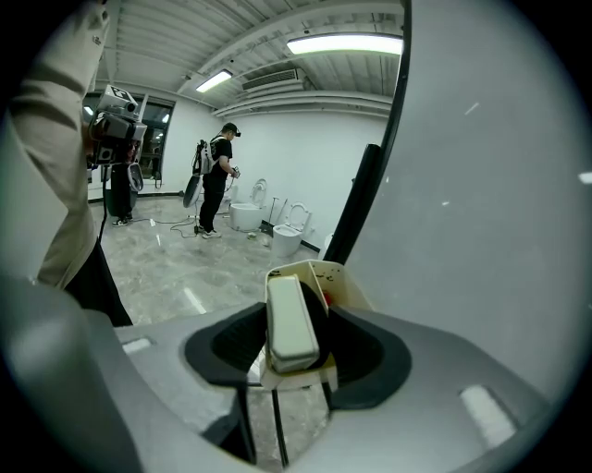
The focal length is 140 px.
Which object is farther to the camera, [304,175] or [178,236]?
[304,175]

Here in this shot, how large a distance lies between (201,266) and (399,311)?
1.744 m

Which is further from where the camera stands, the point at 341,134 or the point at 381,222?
the point at 341,134

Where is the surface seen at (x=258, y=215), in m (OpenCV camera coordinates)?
(-0.726, -0.391, 2.607)

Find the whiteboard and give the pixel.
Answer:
[491, 186]

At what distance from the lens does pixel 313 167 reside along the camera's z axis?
2.322 meters

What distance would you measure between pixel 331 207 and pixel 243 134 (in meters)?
2.933

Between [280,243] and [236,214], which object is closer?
[280,243]

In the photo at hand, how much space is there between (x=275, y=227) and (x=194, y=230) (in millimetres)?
1295

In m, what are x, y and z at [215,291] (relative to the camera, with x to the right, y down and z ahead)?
(-0.756, 0.523, 1.157)

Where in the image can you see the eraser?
(291, 327)

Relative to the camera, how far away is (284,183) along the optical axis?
2.650m

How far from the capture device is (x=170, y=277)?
1063 millimetres

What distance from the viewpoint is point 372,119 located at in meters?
1.676

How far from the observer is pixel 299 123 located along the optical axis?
2.252 m

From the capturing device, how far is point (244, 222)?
2.447 meters

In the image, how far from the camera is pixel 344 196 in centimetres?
216.9

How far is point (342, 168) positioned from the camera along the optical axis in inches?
82.33

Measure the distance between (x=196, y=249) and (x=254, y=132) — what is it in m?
2.904
